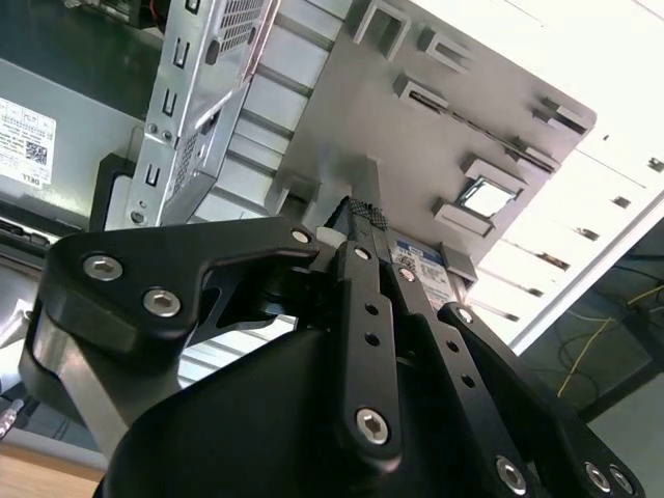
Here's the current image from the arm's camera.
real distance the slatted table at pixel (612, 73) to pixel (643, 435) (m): 1.786
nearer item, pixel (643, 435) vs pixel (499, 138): pixel (499, 138)
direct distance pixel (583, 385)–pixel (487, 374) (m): 1.943
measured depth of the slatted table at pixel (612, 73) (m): 0.321
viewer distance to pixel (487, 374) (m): 0.108
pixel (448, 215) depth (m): 0.374
